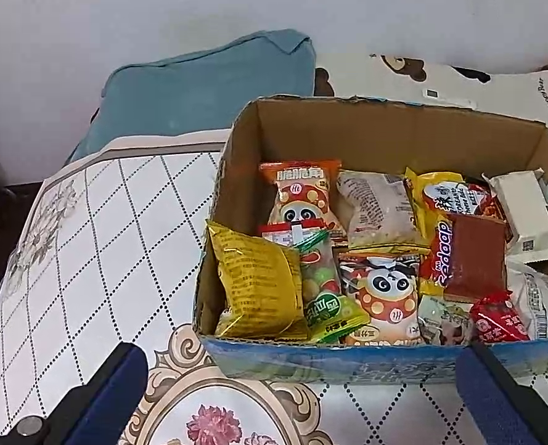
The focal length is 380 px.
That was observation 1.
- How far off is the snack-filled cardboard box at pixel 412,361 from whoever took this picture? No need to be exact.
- 228 mm
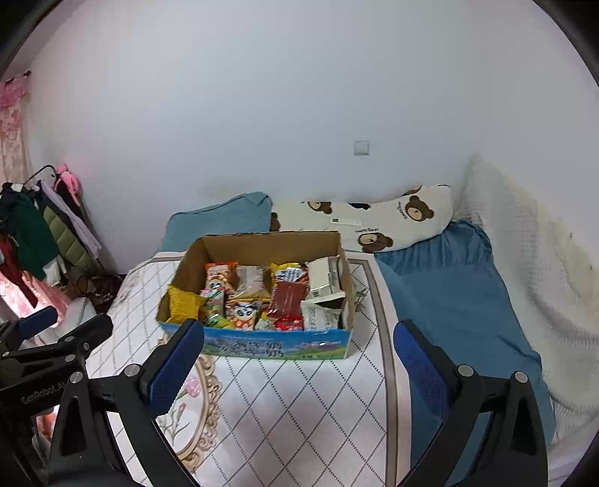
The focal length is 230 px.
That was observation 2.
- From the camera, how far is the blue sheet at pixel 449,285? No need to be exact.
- 871 mm
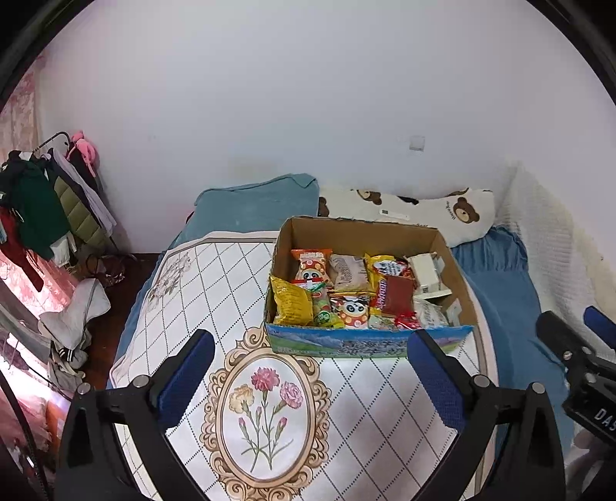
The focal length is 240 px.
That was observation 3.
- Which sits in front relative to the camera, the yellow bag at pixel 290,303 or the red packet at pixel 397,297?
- the yellow bag
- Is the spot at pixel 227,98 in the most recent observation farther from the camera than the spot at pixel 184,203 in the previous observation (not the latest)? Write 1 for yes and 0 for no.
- 0
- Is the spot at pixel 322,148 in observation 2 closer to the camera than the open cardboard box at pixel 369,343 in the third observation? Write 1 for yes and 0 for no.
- 0
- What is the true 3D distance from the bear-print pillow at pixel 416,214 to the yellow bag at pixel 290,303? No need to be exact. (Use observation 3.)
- 1041 mm
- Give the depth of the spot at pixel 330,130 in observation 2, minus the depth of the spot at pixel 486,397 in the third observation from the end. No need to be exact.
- 984 mm
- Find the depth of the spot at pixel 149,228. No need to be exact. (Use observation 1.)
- 419 mm
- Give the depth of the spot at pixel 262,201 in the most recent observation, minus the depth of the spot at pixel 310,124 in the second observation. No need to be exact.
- 168 mm
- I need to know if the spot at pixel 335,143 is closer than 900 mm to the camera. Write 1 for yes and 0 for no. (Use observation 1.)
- 1
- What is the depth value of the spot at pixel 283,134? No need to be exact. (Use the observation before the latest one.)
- 1093 mm
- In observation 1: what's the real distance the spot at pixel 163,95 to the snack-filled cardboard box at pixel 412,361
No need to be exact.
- 1114 mm
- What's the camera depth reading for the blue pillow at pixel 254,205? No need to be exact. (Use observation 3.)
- 1219 mm
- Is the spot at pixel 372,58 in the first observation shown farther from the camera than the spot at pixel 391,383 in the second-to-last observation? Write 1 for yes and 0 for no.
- 1
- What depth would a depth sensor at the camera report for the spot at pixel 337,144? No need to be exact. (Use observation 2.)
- 1112 mm
